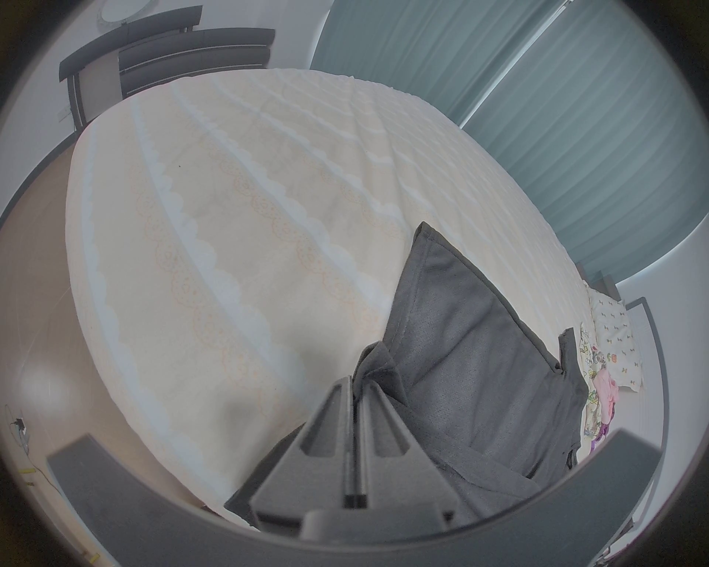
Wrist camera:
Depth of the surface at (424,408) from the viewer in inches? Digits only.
4.3
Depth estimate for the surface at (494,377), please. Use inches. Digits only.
5.8
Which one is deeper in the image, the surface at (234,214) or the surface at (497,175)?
surface at (497,175)
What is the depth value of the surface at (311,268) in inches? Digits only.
5.1
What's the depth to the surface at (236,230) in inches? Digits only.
4.7
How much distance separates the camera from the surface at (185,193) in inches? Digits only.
4.4
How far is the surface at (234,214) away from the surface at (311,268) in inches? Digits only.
2.8
